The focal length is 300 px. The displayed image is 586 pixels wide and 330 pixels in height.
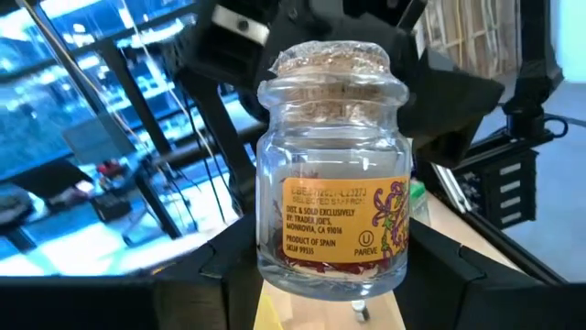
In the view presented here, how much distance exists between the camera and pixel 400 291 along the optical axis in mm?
85

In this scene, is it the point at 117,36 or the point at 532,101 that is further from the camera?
the point at 117,36

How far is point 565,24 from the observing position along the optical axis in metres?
2.65

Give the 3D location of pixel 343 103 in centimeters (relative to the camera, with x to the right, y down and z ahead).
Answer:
(1.1, -1.5, 6.7)

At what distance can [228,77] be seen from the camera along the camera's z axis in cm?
17.1

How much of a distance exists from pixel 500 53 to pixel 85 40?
168.59 inches

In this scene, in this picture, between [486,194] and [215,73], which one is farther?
[486,194]

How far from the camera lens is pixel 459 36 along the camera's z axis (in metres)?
3.29

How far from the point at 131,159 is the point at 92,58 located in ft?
4.56

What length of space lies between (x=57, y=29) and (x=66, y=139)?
3.256 feet

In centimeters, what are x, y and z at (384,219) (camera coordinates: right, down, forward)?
(2.0, 1.2, 6.8)

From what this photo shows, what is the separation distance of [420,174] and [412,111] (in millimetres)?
517

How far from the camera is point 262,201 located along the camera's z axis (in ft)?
0.25

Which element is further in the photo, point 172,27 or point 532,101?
point 172,27

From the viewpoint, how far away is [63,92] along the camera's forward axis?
282.9cm

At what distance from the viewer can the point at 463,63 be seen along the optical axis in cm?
340.6

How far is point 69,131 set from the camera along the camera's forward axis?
281.6cm

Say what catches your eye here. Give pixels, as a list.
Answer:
- clear glass jar (334, 174)
